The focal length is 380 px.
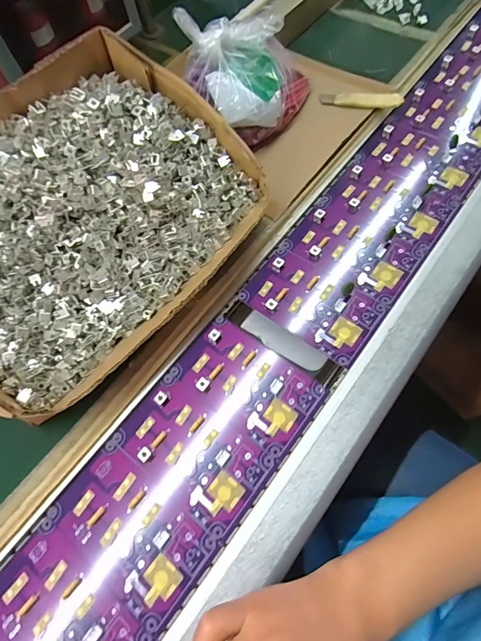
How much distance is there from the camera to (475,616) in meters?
0.27

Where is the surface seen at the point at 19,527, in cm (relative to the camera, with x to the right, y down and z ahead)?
(-19.7, 18.4, 33.6)

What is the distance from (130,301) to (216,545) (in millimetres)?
238

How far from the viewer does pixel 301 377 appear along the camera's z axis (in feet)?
1.23

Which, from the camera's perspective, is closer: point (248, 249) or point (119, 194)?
point (119, 194)

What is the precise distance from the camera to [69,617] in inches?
12.27

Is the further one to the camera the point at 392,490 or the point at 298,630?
the point at 392,490

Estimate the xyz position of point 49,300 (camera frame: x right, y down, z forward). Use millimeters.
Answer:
(-192, -20, 378)

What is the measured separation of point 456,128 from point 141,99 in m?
0.40

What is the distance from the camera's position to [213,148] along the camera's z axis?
1.390ft

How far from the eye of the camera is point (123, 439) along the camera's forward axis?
0.37 metres

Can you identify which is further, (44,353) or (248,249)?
(248,249)

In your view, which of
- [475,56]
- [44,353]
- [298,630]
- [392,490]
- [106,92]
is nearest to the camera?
[298,630]

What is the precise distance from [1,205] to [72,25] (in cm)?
182.9

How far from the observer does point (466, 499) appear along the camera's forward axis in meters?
0.30

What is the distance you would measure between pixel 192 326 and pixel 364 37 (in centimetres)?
57.1

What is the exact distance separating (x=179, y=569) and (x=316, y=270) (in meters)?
0.32

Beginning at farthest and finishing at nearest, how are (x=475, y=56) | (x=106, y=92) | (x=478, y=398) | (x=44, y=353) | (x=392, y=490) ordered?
(x=478, y=398) > (x=475, y=56) > (x=392, y=490) > (x=106, y=92) > (x=44, y=353)

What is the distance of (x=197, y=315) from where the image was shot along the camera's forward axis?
40.7 cm

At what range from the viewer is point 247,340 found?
402 mm

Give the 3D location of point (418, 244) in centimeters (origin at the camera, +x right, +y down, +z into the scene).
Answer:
(20.3, -8.7, 43.0)

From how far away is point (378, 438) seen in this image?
52.28 inches

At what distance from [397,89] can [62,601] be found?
698mm
